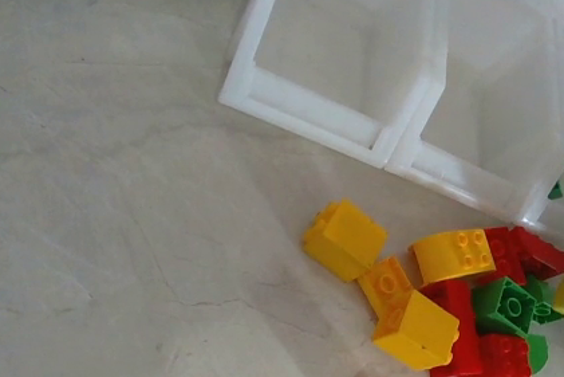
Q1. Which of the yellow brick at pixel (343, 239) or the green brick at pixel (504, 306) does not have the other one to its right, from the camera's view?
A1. the green brick

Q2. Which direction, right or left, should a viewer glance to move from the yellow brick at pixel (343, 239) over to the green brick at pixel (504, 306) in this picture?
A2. right

